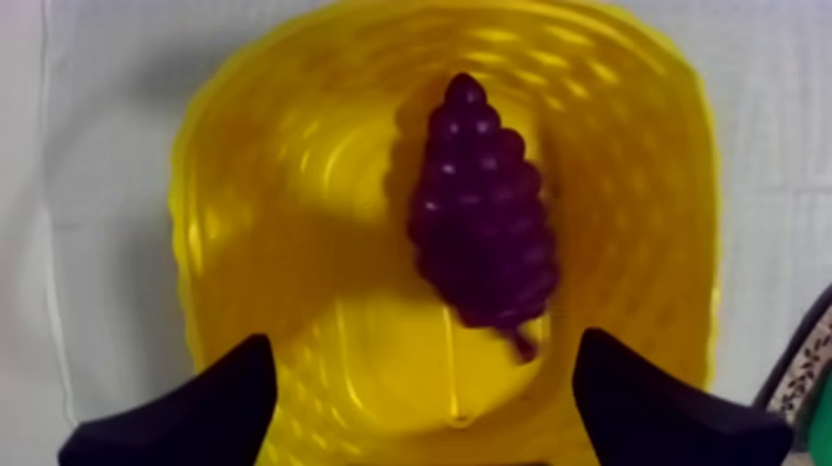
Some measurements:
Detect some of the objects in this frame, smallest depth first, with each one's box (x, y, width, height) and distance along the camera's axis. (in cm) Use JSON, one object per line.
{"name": "purple toy grape bunch", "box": [407, 73, 150, 289], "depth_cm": 22.0}
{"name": "yellow plastic basket", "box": [170, 0, 547, 466], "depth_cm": 23.6}

